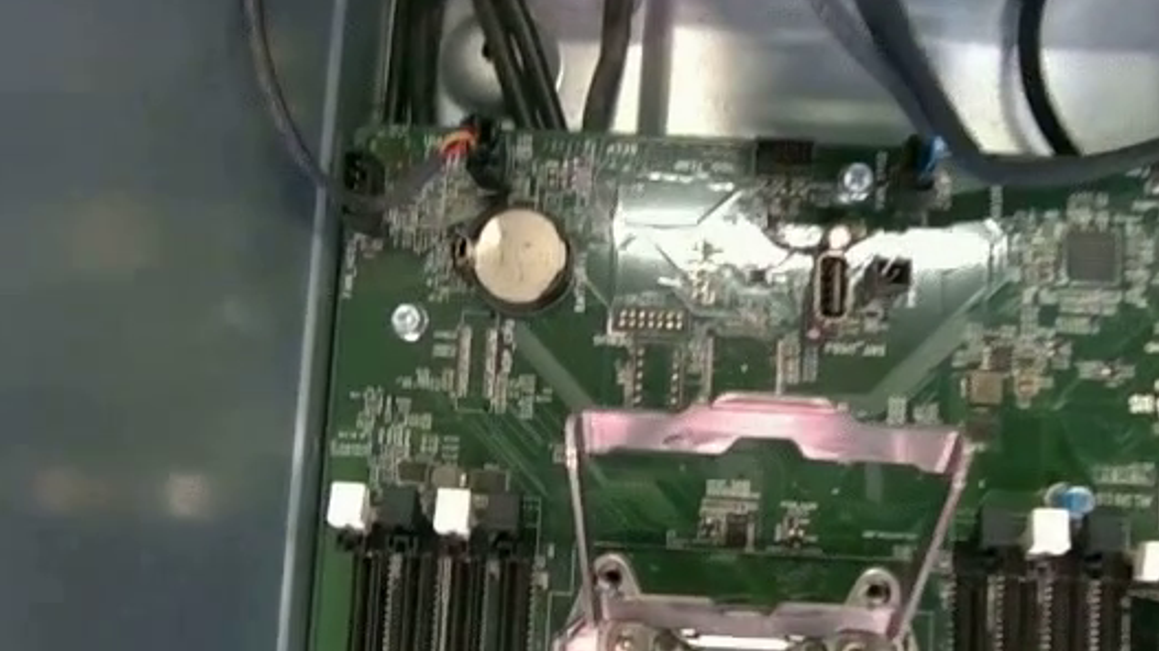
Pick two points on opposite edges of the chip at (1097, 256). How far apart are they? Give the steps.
Physical size ≈ 1.2 cm
Edges: (1063, 256), (1120, 256)
Size in the image = 1120 - 1063 = 57 px
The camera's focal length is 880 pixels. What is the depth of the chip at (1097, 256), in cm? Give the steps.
Distance = focal length * physical size / size in the image = 880 * 1.2 / 57 = 18.5 cm
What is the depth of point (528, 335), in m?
0.187
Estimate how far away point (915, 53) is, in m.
0.144
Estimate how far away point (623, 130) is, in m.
0.205
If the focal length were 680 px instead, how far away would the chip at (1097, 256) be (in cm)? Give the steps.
Distance = focal length * physical size / size in the image = 680 * 1.2 / 57 = 14.3 cm
